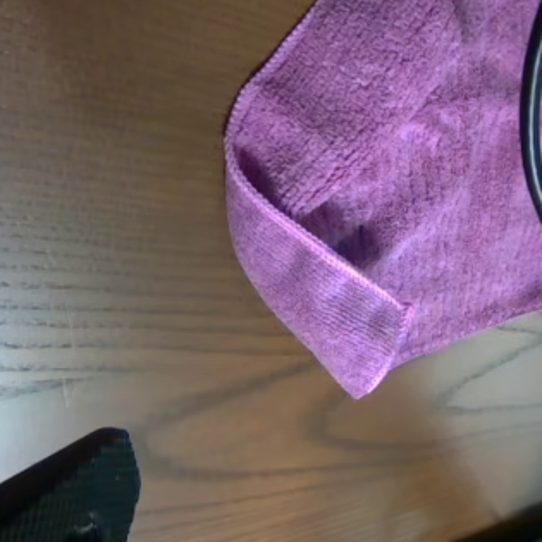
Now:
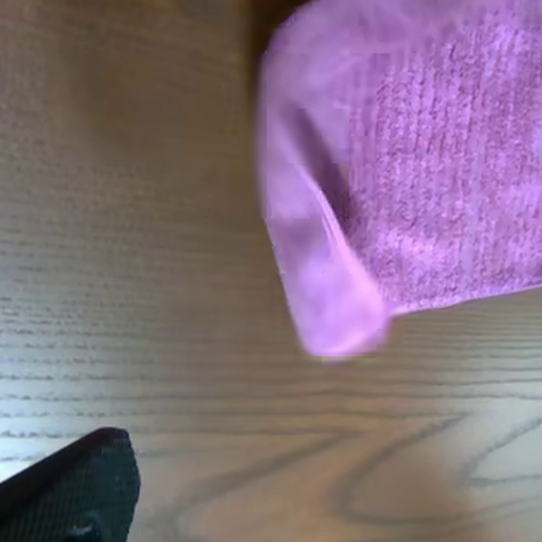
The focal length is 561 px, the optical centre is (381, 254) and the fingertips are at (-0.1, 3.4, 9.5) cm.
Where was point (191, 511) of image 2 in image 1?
[162, 430]
